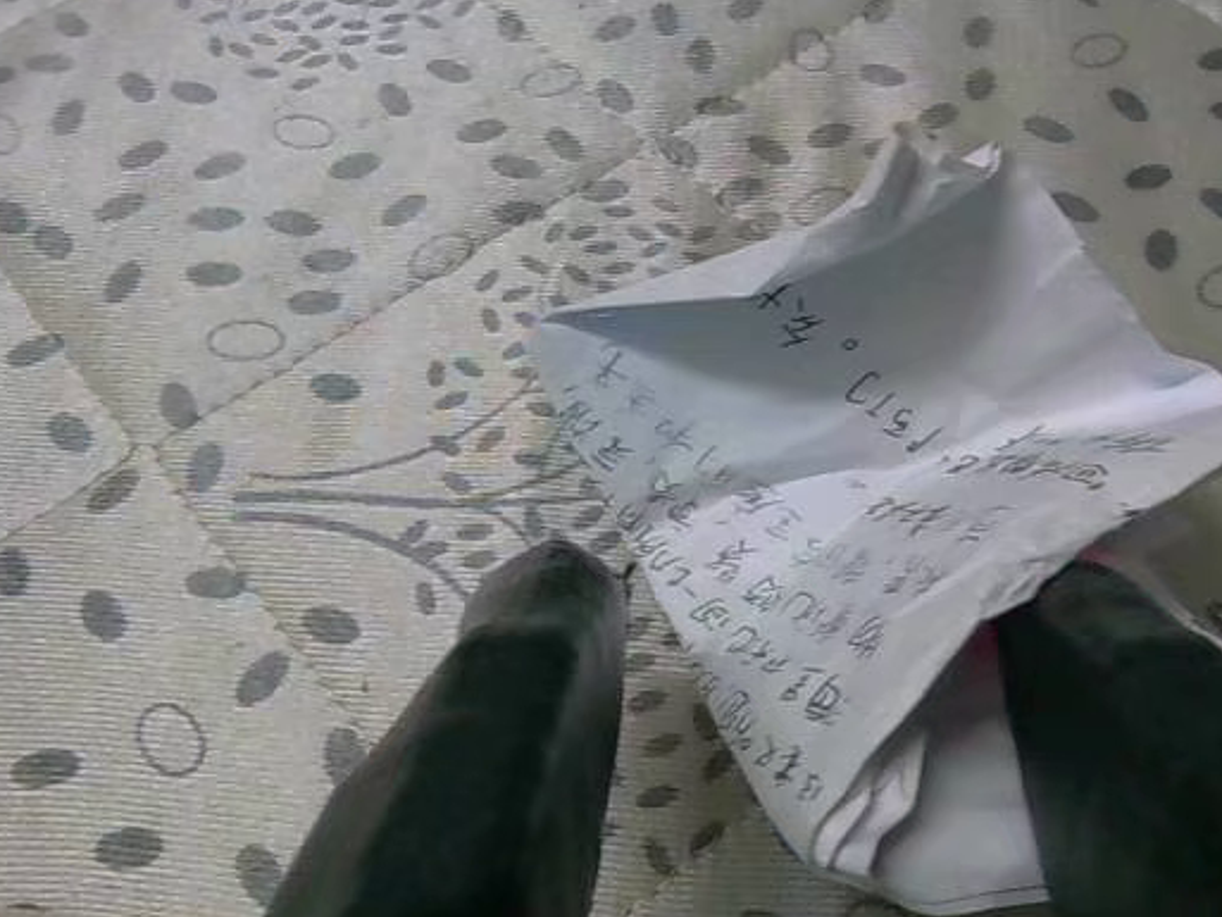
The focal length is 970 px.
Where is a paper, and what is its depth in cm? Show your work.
Position in the image: (856, 427)
Opposite edges: (718, 719), (1058, 213)
Size in the image = √((1058 - 718)² + (719 - 213)²) = 610 px
Actual size ≈ 7.6 cm
Distance from the camera = focal length × actual size / size in the image = 970 × 7.6 / 610 = 12.1 cm
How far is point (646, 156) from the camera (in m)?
0.16
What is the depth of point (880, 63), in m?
0.17
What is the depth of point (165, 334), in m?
0.14
